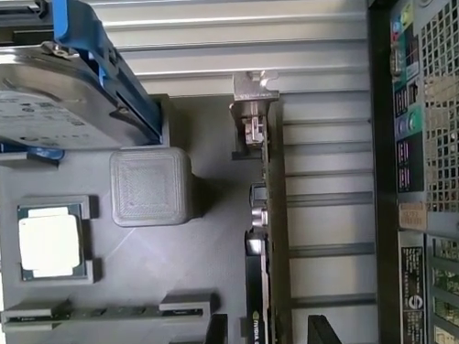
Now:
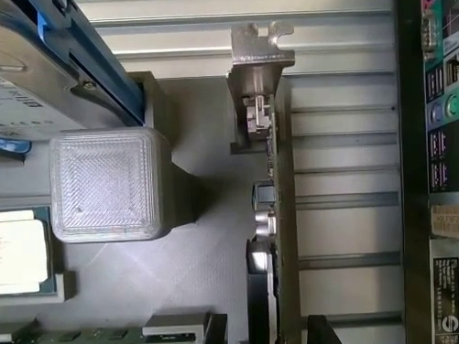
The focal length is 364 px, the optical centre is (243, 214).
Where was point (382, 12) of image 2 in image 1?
[361, 39]
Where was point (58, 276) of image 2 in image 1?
[88, 262]
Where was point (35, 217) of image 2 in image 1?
[69, 212]
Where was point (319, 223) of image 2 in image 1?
[306, 218]
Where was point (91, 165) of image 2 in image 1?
[138, 173]
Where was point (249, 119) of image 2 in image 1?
[247, 133]
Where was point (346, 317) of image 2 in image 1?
[330, 298]
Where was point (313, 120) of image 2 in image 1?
[302, 131]
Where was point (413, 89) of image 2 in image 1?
[384, 106]
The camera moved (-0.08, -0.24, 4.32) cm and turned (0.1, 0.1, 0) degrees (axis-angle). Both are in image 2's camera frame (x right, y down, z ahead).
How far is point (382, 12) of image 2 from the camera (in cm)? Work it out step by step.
Same point in image 1: (361, 39)
Lens distortion: small
Without the rotation = (361, 39) rotated by (-0.1, -0.1, 0) degrees = (360, 40)
Disparity in y = 40 - 12 = 28 px
Pixels from centre = 40 - 214 = -174 px
Depth = (focal length × move down - pixels from centre × move ahead) / disparity = (364 × (-0.24) - (-174) × 4.32) / 28 = (-87.36 - (-751.68)) / 28 = 664.32 / 28 = 23.7 cm
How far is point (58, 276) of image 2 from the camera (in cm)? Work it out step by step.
Same point in image 1: (88, 262)
Lens distortion: small
Without the rotation = (88, 262) rotated by (-0.1, -0.1, 0) degrees = (87, 263)
Disparity in x = 87 - 58 = 29 px
Pixels from centre = 87 - 243 = -156 px
Depth = (focal length × move right - pixels from centre × move ahead) / disparity = (364 × (-0.08) - (-156) × 4.32) / 29 = (-29.12 - (-673.92)) / 29 = 644.8 / 29 = 22.2 cm
